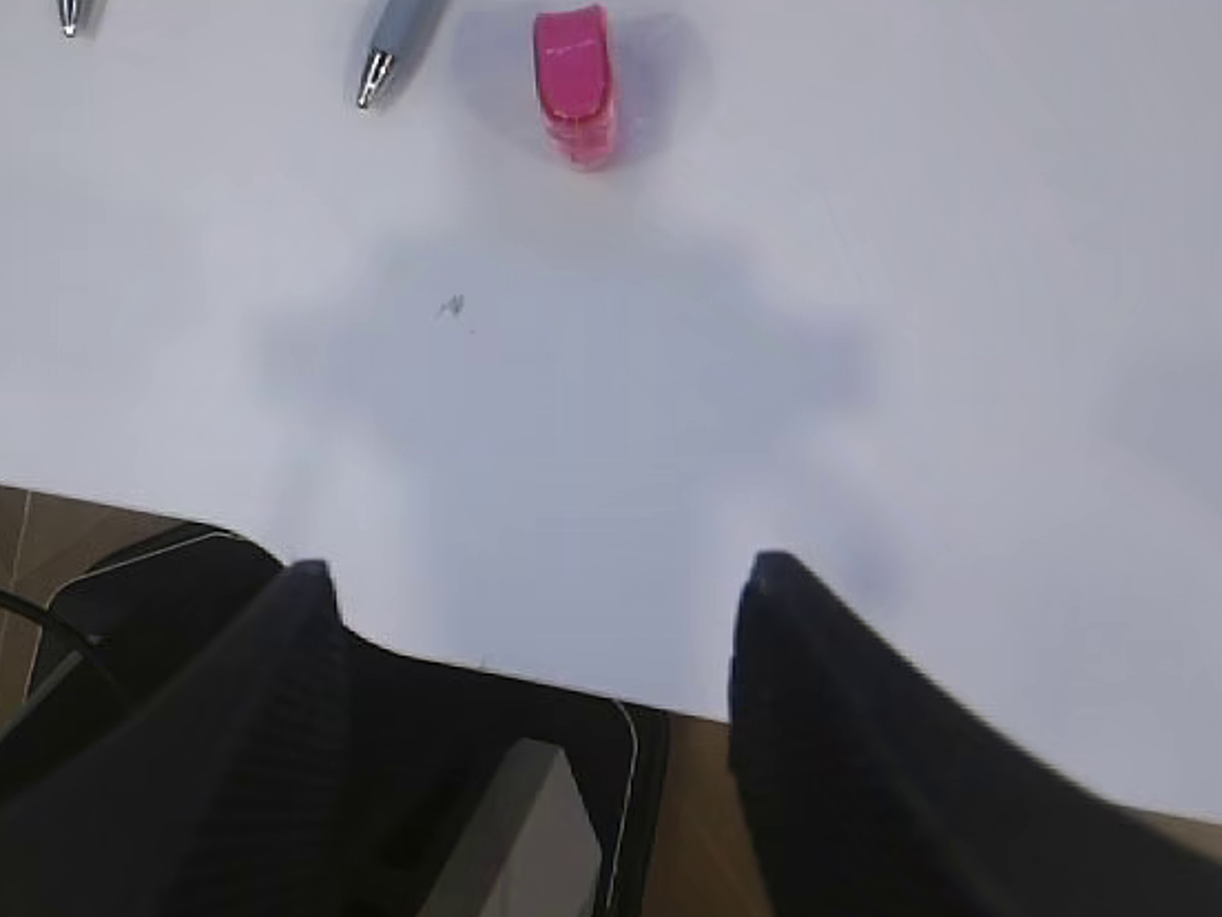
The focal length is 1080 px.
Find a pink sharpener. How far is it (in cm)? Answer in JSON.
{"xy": [572, 40], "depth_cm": 27.5}
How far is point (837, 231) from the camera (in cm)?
29.3
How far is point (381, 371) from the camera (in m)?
0.31
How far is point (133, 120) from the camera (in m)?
0.33
